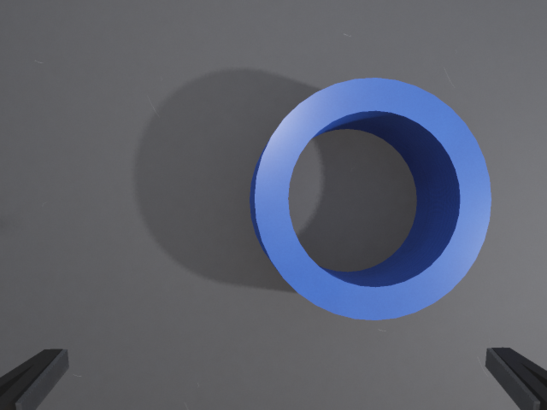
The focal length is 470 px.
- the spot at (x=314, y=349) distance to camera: 24.9 centimetres
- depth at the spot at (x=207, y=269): 24.4 centimetres
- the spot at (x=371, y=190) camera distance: 25.2 centimetres
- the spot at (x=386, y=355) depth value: 25.3 centimetres
